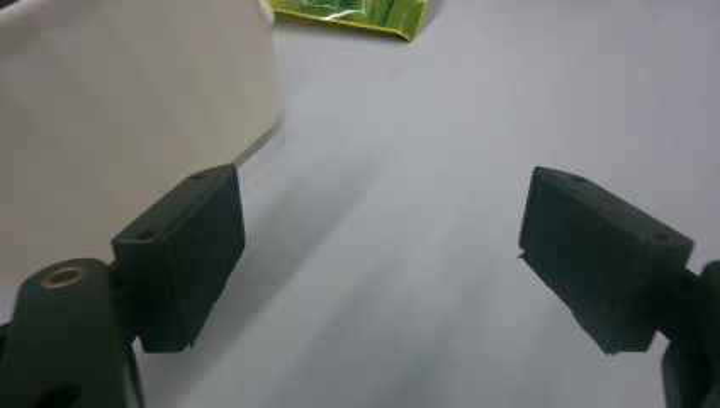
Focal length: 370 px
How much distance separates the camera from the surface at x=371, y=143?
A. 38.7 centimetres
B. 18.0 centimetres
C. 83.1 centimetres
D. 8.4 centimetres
B
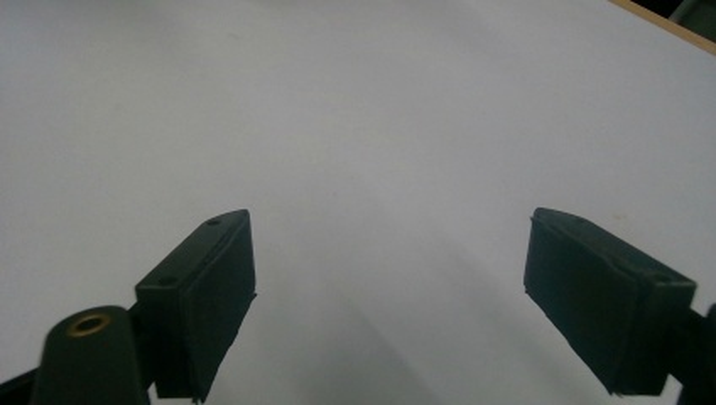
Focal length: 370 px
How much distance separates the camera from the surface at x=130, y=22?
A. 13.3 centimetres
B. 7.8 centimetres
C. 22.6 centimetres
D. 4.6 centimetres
C
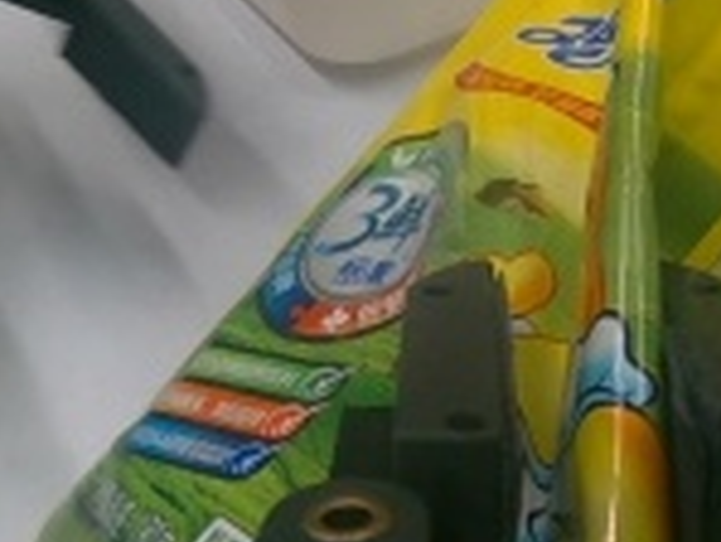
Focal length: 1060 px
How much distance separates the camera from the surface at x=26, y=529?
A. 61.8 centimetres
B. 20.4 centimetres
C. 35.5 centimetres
B
